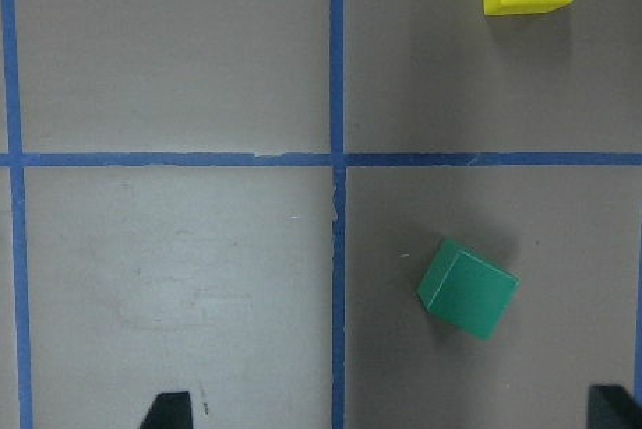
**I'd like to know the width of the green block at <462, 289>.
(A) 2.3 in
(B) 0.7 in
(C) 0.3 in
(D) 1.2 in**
(A)

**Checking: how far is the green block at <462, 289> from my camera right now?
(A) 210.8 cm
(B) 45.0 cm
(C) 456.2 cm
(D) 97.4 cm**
(B)

